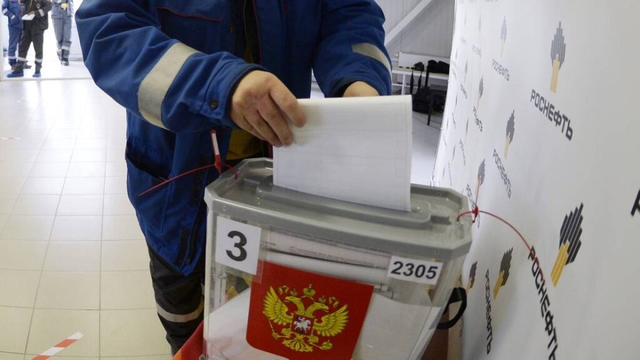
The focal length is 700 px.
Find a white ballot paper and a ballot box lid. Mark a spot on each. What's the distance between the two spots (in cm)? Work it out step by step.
White ballot paper: at (351, 151), depth ≈ 103.6 cm
Ballot box lid: at (345, 216), depth ≈ 105.5 cm
Difference in the image plane ≈ 9.6 cm
Depth difference = 105.5 - 103.6 = 1.9 cm
Straight-line distance = √(difference in the image plane² + depth difference²) = √(9.6² + 1.9²) = 9.8 cm
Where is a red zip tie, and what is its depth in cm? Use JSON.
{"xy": [201, 168], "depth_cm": 124.8}
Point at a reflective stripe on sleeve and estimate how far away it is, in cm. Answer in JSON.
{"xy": [161, 82], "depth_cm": 111.0}
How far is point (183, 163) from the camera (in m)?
1.360
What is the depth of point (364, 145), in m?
1.021
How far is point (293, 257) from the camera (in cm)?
106.5
